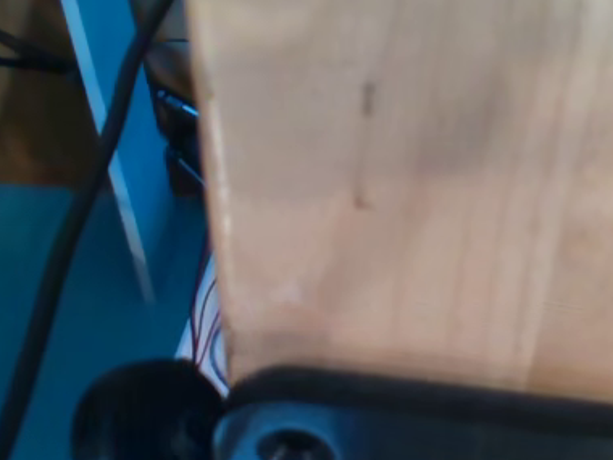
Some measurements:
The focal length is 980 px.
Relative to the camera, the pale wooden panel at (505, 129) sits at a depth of 11.2 centimetres.
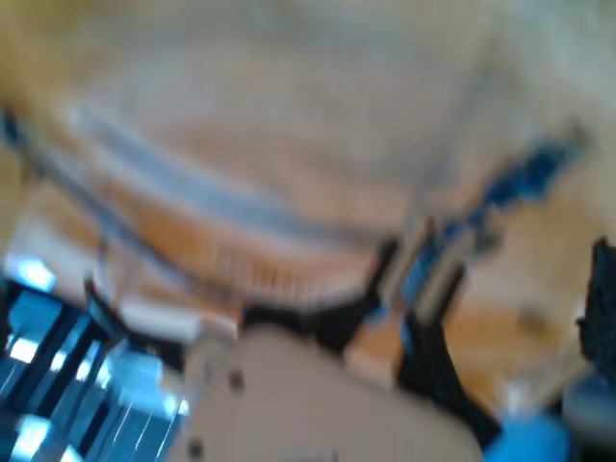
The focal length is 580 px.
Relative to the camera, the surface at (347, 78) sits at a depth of 29.8 centimetres.
